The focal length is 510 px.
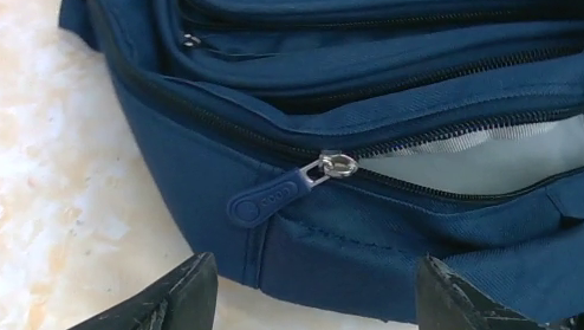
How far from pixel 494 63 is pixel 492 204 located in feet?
0.166

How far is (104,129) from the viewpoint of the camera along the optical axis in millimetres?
331

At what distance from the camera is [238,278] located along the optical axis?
19.8 cm

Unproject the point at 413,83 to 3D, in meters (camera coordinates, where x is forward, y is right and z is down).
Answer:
(0.178, 0.042, -0.028)

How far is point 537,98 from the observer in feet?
0.492

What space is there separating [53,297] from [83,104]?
0.412 ft

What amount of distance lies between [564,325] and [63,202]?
1.027 ft

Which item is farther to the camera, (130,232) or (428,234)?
(130,232)

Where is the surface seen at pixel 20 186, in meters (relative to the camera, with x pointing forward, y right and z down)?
(0.307, -0.160, 0.013)

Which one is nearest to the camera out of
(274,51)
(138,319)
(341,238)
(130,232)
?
(138,319)

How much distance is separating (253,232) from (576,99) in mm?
114

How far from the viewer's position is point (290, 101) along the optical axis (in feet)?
0.602

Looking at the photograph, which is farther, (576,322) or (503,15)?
(576,322)

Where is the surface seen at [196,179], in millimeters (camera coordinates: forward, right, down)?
(193, -35, 6)

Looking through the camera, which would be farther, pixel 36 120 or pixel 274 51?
pixel 36 120

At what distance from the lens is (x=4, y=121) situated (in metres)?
0.325

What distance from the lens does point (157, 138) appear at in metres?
0.199

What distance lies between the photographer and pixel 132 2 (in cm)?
24.1

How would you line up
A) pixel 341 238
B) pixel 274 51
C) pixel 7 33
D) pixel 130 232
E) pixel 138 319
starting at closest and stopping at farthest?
pixel 138 319 → pixel 341 238 → pixel 274 51 → pixel 130 232 → pixel 7 33

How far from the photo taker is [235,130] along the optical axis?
179mm

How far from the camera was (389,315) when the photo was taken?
0.617 ft

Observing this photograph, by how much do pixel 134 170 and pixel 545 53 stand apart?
0.781 feet

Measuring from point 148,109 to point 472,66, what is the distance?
0.392 ft
